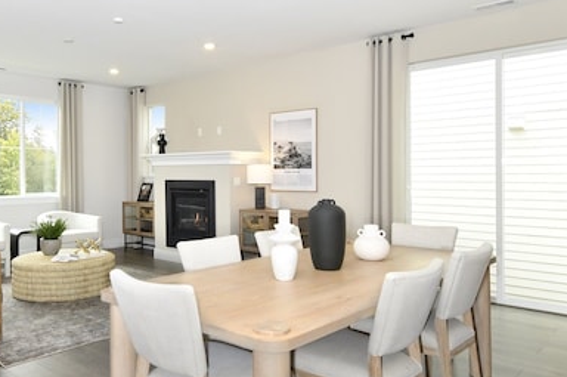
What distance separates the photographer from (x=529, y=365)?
361 cm

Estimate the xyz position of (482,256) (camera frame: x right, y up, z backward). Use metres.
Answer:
(0.96, -0.33, -2.68)

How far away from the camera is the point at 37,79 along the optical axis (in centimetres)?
729

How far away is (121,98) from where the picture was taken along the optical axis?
846cm

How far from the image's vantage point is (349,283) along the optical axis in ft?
8.32

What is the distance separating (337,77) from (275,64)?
3.25ft

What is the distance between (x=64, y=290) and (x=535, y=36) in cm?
491

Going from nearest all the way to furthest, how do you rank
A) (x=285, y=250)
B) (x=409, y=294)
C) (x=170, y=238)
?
(x=409, y=294), (x=285, y=250), (x=170, y=238)

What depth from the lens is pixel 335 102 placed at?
6133 mm

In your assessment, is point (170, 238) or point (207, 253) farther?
point (170, 238)

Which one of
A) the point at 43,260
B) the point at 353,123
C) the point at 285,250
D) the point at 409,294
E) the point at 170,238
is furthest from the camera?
the point at 170,238

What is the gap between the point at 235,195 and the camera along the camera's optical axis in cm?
671

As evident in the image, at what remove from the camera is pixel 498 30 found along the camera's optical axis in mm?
5031

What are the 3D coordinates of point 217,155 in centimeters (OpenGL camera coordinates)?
(-87, 43, -667)

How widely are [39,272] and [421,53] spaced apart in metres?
4.41

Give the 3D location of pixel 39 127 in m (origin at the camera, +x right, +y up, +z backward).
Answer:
(-3.75, 0.93, -7.44)

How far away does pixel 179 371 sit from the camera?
1.86 m

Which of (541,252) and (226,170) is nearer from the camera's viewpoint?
(541,252)

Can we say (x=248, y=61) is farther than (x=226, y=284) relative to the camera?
Yes

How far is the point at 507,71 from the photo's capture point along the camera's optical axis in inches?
199

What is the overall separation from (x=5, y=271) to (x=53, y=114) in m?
2.73

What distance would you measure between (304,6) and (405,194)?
226 centimetres

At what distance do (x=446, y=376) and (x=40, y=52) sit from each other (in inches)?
216
